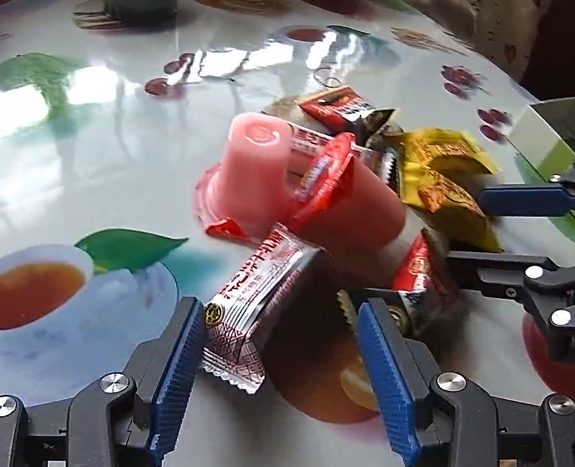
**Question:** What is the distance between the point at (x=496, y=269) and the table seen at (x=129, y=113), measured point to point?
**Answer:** Looks like 7.9 inches.

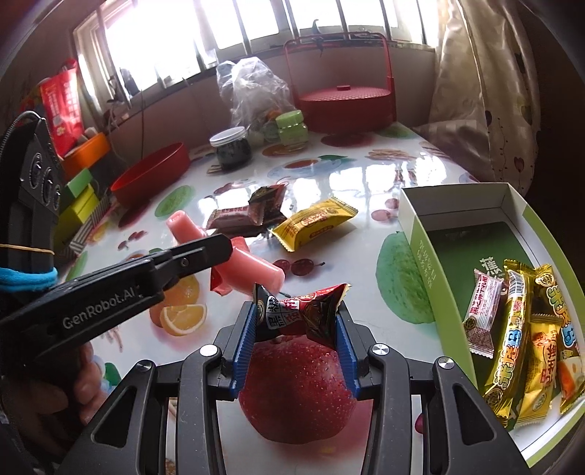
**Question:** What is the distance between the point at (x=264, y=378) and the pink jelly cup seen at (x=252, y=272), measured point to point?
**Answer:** Looks like 2.9 inches.

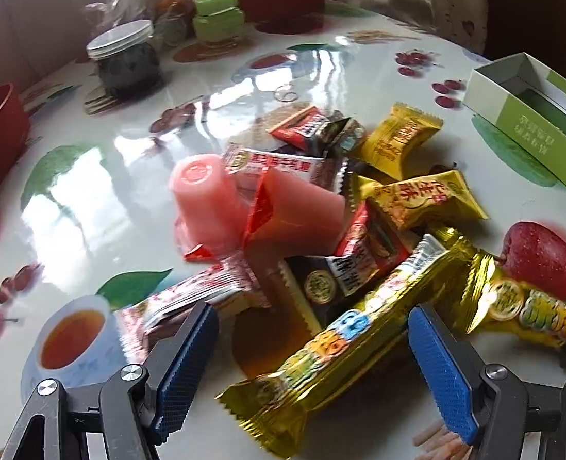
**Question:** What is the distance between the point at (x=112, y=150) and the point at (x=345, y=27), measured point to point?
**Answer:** Looks like 12.2 inches.

